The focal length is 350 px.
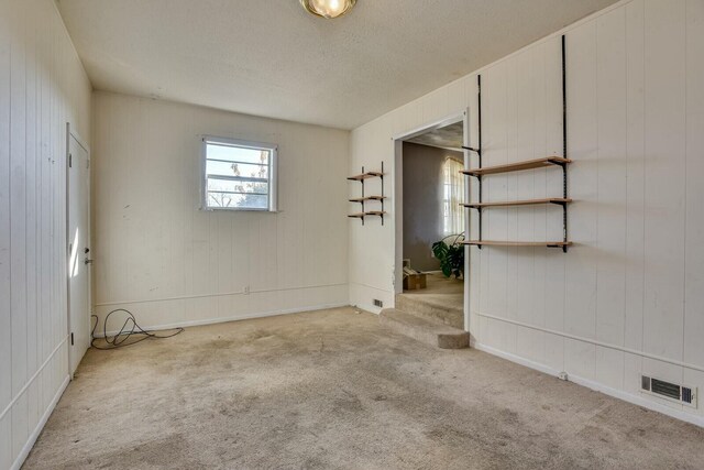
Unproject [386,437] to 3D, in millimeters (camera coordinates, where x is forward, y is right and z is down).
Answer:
(1986, 197, 1151)

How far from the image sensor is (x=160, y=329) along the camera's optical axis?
165 inches

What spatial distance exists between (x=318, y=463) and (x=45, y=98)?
275 cm

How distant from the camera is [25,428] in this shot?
1.85 m

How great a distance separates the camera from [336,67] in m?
3.36

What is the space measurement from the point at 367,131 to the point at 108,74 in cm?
314

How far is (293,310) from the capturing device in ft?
16.6

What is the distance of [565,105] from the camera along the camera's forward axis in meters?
2.74

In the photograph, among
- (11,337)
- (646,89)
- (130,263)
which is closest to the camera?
(11,337)

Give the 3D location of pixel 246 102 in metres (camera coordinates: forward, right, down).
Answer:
(4.27, -1.28, -1.61)

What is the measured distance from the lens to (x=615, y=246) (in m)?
2.47

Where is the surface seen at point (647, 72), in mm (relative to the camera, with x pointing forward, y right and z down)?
(2314, 1957, -1079)

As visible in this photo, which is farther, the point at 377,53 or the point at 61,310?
the point at 377,53

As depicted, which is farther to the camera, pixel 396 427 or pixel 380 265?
pixel 380 265

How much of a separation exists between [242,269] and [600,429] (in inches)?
158

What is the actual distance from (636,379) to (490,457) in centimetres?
135

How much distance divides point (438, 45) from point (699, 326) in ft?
8.85

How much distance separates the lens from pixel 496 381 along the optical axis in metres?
2.72

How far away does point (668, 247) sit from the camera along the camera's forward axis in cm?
223

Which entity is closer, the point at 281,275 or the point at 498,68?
the point at 498,68

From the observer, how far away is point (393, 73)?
11.5 ft

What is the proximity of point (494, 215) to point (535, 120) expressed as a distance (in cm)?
88

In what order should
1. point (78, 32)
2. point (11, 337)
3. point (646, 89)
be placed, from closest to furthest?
point (11, 337) → point (646, 89) → point (78, 32)
